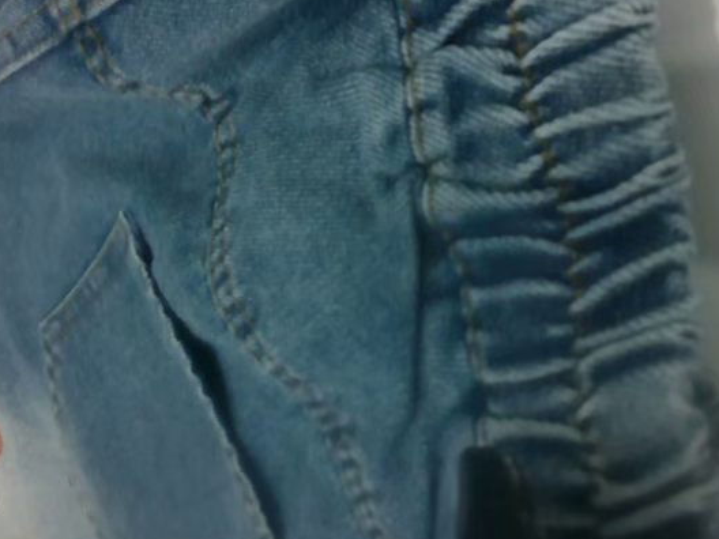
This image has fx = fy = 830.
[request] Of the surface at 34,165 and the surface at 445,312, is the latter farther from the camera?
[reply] No.
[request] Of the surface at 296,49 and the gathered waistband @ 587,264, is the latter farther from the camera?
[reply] No.
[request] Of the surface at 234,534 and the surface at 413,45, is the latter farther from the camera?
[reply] No.
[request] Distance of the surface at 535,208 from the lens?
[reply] About 131 mm.
